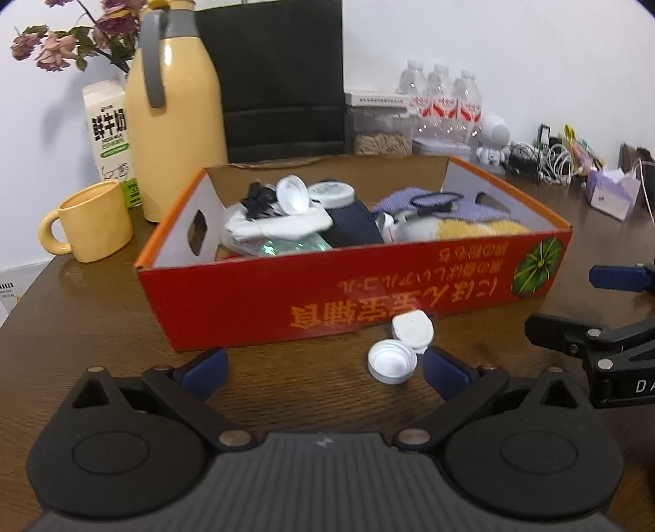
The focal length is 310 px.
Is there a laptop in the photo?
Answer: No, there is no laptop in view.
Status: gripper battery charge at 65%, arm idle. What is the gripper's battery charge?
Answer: 65%
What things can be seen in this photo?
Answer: There is an open cardboard box of odds and ends, loose white caps, a mug, a jug, a carton, flowers, plastic bottles, cables and black gripper parts on or around a wooden table.
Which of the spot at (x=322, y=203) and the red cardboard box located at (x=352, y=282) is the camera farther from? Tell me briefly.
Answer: The spot at (x=322, y=203) is deeper.
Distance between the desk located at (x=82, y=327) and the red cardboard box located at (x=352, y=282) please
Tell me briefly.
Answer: It comes to 0.239 meters.
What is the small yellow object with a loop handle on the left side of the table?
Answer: A mug
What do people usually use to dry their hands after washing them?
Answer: A towel
